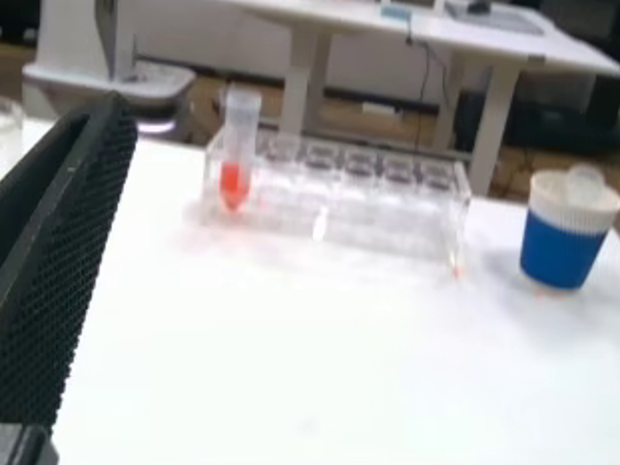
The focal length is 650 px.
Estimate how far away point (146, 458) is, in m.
0.352
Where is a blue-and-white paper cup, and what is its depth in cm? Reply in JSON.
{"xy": [573, 208], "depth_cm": 54.6}
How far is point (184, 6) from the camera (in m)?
3.551
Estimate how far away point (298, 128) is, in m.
1.993
